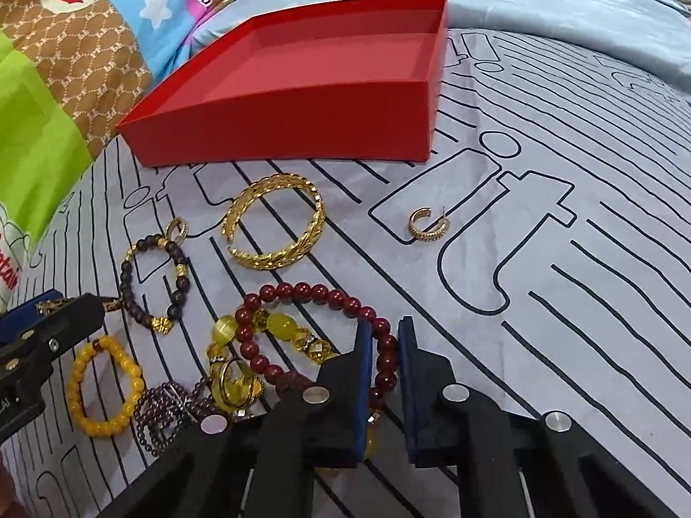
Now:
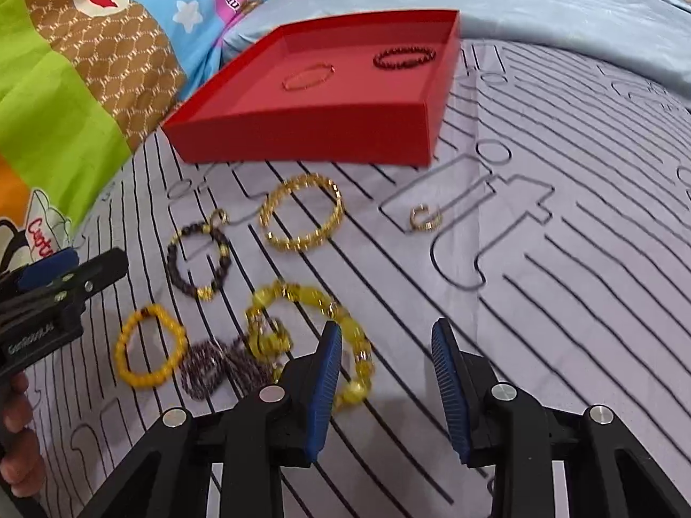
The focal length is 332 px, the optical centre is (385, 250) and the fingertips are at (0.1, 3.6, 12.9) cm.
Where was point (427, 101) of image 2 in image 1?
[426, 78]
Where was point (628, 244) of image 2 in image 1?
[660, 247]
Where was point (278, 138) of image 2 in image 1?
[249, 131]
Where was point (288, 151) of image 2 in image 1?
[260, 147]
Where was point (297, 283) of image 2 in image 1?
[267, 310]
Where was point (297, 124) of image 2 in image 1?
[268, 112]
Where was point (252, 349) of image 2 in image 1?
[215, 398]
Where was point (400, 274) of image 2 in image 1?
[399, 296]
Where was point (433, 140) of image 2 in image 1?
[431, 129]
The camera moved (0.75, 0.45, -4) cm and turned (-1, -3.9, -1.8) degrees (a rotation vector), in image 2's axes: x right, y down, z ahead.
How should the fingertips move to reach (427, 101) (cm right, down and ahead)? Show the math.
Match in image 1: (426, 78)
Lens distortion: large, but it mostly cancels out here
Without the rotation = (426, 78) rotated by (1, 3.9, 1.8) degrees = (455, 70)
Disparity in y = 70 − 101 = -31 px
Pixels from centre = 70 − 250 = -180 px
Depth = (focal length × move down − pixels from centre × move ahead) ÷ disparity = (332 × 0.45 − (-180) × (-4)) ÷ (-31) = (149.4 − 720) ÷ (-31) = -570.6 ÷ (-31) = 18.4 cm
Right of the camera ≈ 2.5 cm
Down from the camera ≈ -8.9 cm
From the fingertips = (right, down, depth) − fingertips = (2.5, -8.9, 18.4) − (0.1, 3.6, 12.9) = (2.4, -12.5, 5.5) cm
Between the fingers? no
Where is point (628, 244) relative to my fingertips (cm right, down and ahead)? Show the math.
Match in image 1: (660, 247)
Lens distortion: too large to triangulate
Depth ≈ 16.2 cm
Right of the camera ≈ 14.7 cm
Down from the camera ≈ -0.3 cm
From the fingertips = (right, down, depth) − fingertips = (14.7, -0.3, 16.2) − (0.1, 3.6, 12.9) = (14.6, -3.9, 3.3) cm
Between the fingers? no
